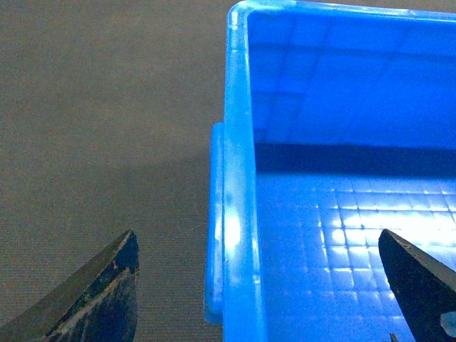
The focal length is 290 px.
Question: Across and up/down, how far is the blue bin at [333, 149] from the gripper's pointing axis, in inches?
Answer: right by 4.5 inches; down by 3.2 inches

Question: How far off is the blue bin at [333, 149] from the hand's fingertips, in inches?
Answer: 11.3 inches

